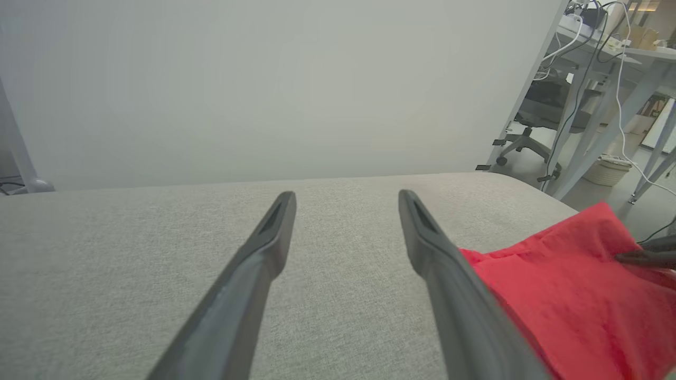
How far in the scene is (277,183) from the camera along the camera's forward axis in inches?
15.11

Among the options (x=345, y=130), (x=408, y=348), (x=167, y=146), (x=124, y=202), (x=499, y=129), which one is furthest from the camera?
(x=499, y=129)

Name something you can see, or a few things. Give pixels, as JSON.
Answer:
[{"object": "office chair", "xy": [559, 115]}, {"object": "garment", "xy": [570, 306]}]

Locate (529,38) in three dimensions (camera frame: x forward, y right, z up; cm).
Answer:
(59.5, 45.9, 34.0)

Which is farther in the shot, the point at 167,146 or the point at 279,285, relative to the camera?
the point at 167,146

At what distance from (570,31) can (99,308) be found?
122.0 cm

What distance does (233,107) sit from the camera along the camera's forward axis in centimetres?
46.8

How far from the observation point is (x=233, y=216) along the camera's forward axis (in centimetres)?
29.8

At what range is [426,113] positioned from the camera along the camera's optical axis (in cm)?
61.6

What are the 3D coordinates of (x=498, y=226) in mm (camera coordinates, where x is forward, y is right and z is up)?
(368, 233, -65)

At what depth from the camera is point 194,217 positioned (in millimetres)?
288

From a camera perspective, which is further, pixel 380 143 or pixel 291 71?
pixel 380 143

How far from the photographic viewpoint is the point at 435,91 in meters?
0.592

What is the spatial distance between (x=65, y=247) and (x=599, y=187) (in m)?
2.287

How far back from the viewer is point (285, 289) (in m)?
0.223

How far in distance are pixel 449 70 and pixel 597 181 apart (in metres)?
1.670

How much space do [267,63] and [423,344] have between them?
0.462 m

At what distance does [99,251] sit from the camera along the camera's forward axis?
0.226m
